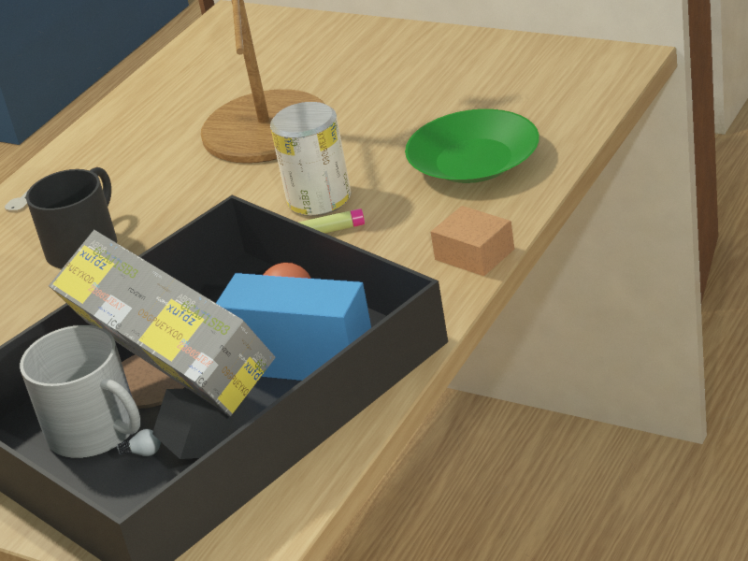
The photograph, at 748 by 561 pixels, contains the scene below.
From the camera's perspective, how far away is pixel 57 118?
352.8 cm

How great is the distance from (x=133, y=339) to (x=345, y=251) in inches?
10.48

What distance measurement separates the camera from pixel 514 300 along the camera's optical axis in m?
2.384

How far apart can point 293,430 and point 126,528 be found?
19.0 cm

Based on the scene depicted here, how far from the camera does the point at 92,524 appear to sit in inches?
54.04

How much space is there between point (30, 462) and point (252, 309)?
257 millimetres

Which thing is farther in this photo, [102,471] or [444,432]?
[444,432]

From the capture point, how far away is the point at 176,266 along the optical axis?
66.71 inches

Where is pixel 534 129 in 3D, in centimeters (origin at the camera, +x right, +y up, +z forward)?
(18.4, 17.3, 184.2)

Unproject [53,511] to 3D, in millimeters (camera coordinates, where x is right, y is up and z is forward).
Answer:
(-284, -205, 1426)

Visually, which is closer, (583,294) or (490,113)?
(490,113)

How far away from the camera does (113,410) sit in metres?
1.501

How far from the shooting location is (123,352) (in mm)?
1645

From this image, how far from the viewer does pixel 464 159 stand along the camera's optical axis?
1.851m

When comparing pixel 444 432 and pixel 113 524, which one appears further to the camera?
pixel 444 432

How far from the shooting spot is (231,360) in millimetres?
1431

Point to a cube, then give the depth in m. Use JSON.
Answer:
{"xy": [190, 424], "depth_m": 1.447}

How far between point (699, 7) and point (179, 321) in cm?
127.9
